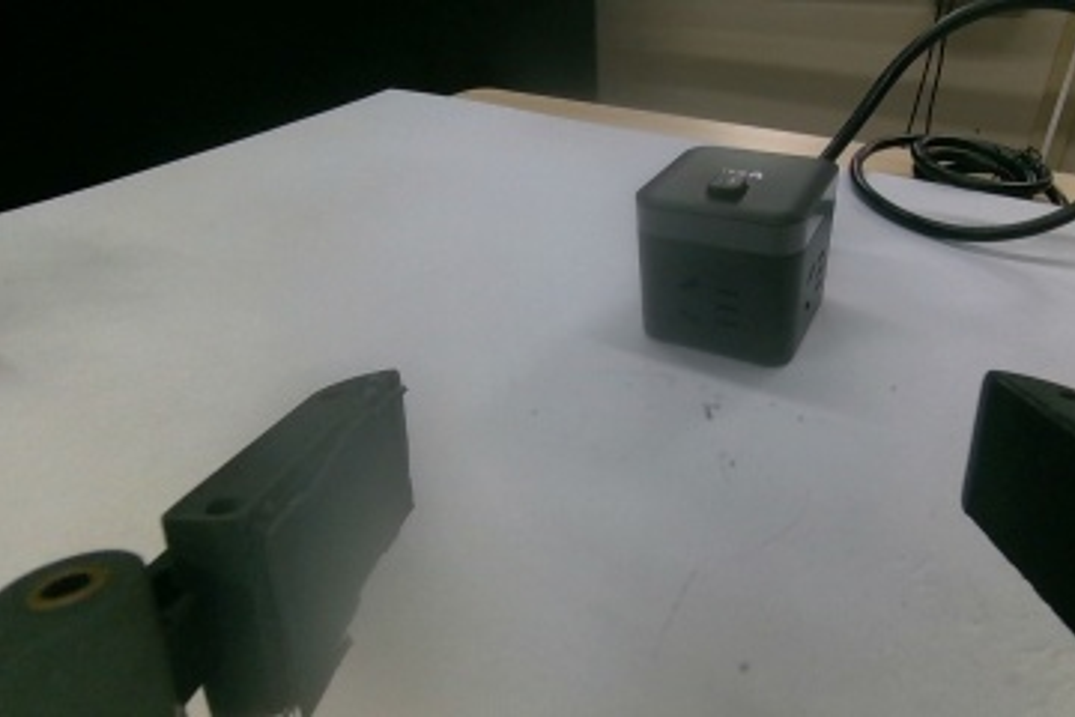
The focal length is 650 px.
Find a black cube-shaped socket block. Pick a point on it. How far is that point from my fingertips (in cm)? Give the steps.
Where the fingertips would meet: pixel (677, 396), depth ~ 11.2 cm
Black cube-shaped socket block: pixel (736, 210), depth ~ 20.5 cm
Forward = object depth - fingertip depth = 20.5 - 11.2 = 9.3 cm
Right of the fingertips ~ 2.6 cm
Down from the fingertips ~ -5.3 cm
Straight-line distance = sqrt(forward**2 + right**2 + down**2) = sqrt(9.3**2 + 2.6**2 + (-5.3)**2) = 11.0 cm
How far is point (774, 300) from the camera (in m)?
0.21
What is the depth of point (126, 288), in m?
0.31
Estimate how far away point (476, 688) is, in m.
0.15
